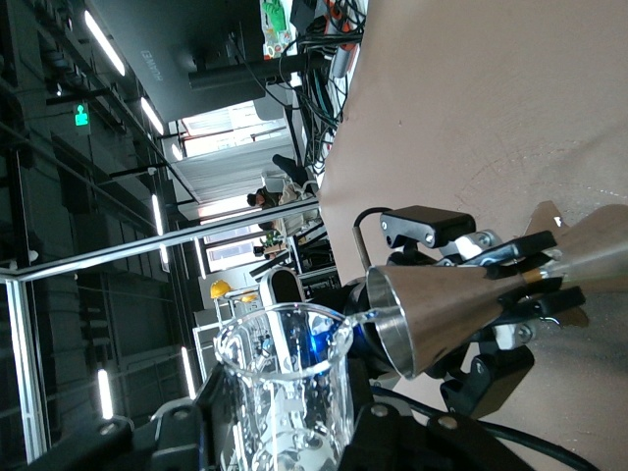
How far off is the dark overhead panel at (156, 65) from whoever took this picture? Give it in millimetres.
879 mm.

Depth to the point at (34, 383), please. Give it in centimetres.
131.4 cm.

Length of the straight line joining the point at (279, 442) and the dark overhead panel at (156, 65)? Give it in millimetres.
954 mm.

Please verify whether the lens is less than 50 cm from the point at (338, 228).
Nope.

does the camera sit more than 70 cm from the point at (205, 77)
Yep.

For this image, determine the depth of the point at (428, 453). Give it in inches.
4.0 in.

